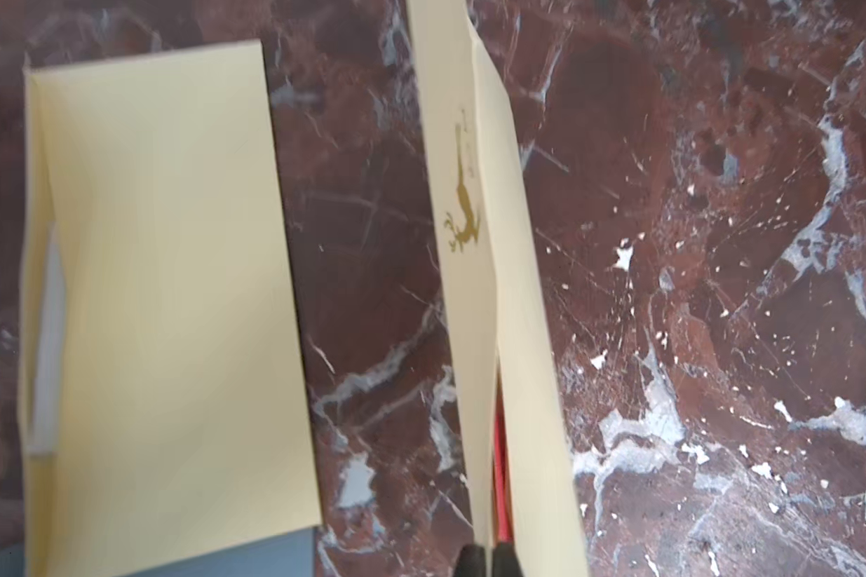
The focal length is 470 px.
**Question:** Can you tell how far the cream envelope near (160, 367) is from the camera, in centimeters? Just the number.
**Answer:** 20.4

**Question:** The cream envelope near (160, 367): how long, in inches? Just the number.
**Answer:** 8.7

